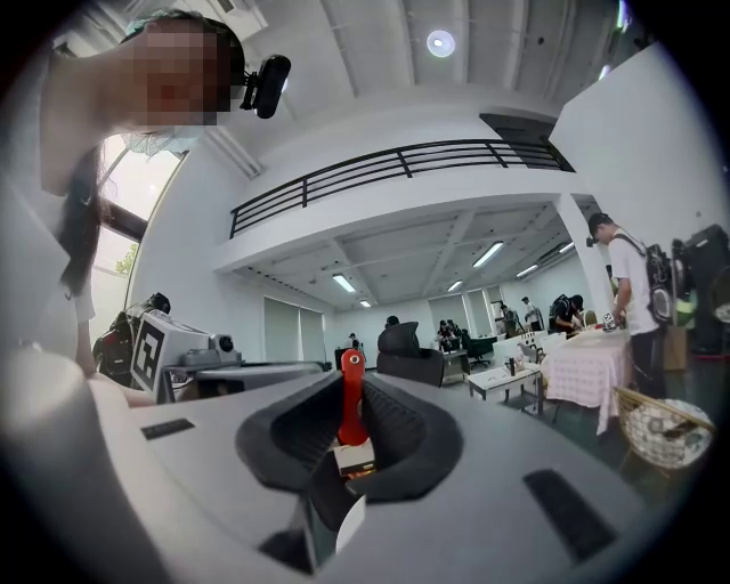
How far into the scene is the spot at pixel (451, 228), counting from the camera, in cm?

256.0 centimetres.

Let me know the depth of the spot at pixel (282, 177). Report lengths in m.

2.644 metres.

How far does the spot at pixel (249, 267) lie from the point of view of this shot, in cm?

289.2 centimetres.

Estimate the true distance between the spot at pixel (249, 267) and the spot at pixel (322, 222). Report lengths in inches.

77.5 inches.

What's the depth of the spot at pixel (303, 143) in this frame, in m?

2.684 metres.

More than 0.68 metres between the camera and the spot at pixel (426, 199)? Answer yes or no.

Yes.

